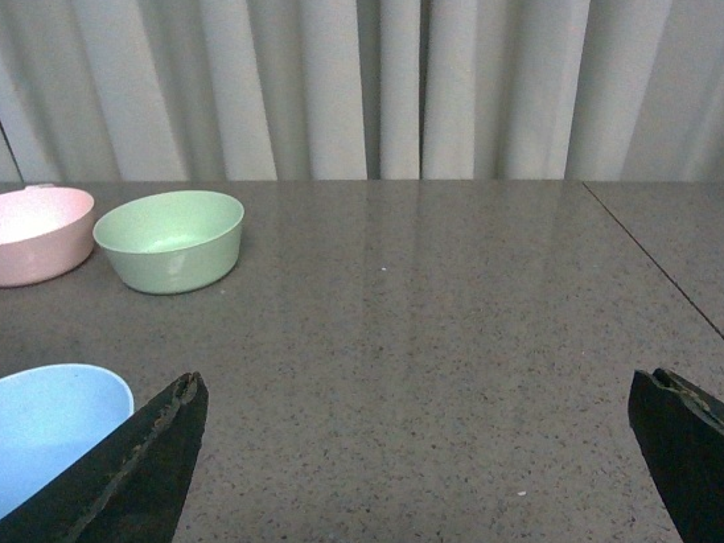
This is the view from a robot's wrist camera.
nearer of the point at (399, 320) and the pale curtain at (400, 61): point at (399, 320)
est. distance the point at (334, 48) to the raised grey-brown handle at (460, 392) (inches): not in this picture
